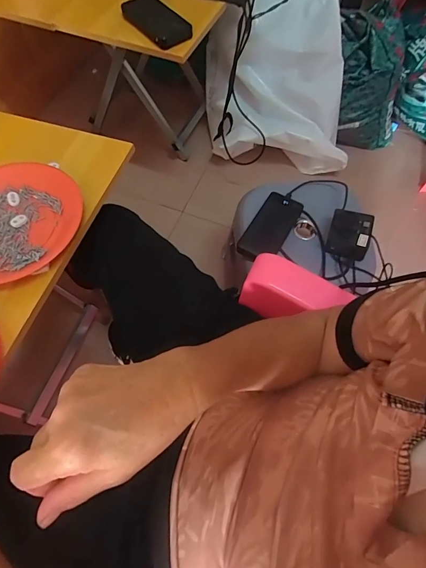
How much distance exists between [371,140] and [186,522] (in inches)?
44.94

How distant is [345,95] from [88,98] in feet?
2.521

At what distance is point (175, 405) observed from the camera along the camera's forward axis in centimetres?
25.8

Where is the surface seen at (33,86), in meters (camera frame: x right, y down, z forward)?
(-0.543, -0.598, 1.029)

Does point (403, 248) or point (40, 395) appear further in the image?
point (403, 248)

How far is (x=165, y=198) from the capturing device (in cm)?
108.3

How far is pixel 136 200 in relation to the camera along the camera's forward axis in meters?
1.058

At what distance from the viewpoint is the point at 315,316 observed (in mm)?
392

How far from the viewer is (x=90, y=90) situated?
104.7cm

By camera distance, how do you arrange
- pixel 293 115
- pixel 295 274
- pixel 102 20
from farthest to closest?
pixel 293 115 > pixel 102 20 > pixel 295 274

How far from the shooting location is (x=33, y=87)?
1.032m

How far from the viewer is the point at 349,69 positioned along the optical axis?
92.7cm

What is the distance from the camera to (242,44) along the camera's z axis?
0.845m

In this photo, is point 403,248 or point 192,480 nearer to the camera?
point 192,480

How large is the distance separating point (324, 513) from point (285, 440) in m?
0.073

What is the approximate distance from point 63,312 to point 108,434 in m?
0.712

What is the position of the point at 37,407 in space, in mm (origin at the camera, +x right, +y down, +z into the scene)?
(-385, 268, 798)

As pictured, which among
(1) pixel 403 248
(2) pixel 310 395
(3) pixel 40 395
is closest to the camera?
(2) pixel 310 395

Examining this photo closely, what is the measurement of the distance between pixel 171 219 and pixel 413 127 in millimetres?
791

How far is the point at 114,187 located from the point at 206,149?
0.326m

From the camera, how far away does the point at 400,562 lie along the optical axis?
0.193m

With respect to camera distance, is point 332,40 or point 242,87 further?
point 242,87

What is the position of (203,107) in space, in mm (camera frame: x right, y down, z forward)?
(-31, -589, 1158)
